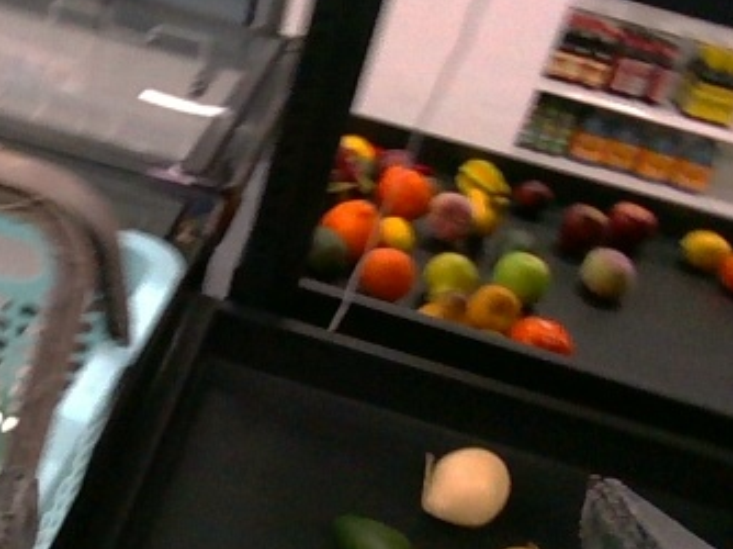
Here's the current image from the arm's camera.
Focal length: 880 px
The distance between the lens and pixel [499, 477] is 909 mm.
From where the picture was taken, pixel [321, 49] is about 897 mm away.
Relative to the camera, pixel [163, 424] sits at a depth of 801 mm.
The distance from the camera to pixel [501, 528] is 926 mm.
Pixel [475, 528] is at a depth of 916 mm.
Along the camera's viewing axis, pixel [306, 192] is 976 mm out.
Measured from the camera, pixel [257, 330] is 1006 mm away.
